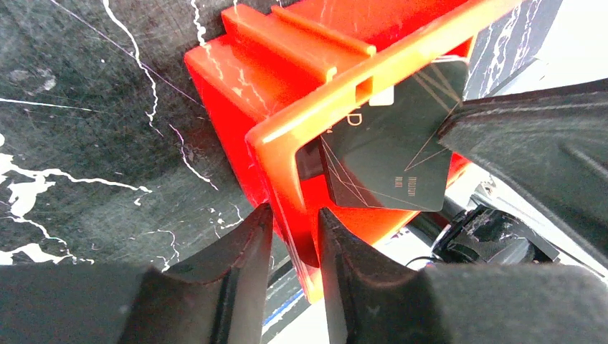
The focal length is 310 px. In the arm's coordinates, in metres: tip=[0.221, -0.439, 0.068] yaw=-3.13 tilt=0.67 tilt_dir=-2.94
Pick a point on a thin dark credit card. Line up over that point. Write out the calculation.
Thin dark credit card: at (385, 158)
Where the gripper would land: (239, 156)
Error right in the image: about 0.036 m
Error up in the image: about 0.028 m
Image right, in the arm's axes = (cos(yaw), sin(yaw)) = (cos(-3.13), sin(-3.13)) = (-1.000, -0.012)
Image up, in the arm's axes = (-sin(yaw), cos(yaw)) = (0.012, -1.000)
Move = error right * image right + error up * image up = 0.036 * (-1.000, -0.012) + 0.028 * (0.012, -1.000) = (-0.036, -0.028) m
Goal = tip + move = (0.221, -0.439) + (-0.036, -0.028) = (0.185, -0.467) m
Length of the move = sqrt((-0.036)^2 + (-0.028)^2) = 0.046 m
Lined up to begin with (within 0.02 m)? 0.046 >= 0.02, so no
